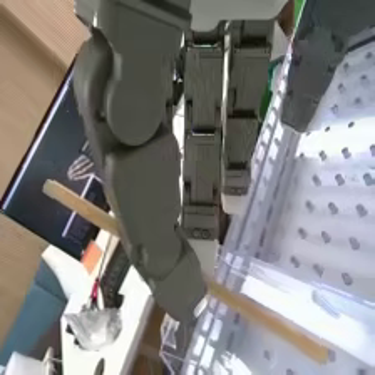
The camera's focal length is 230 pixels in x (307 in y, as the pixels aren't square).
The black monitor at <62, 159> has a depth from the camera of 833 mm.
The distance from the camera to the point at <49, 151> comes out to 818 mm.
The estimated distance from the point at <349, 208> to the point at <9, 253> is 2639 mm.
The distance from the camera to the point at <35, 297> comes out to 2071 mm.
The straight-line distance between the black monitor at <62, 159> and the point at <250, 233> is 771 mm.
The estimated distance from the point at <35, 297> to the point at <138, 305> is 2028 mm.
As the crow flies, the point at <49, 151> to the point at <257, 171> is 775 mm.
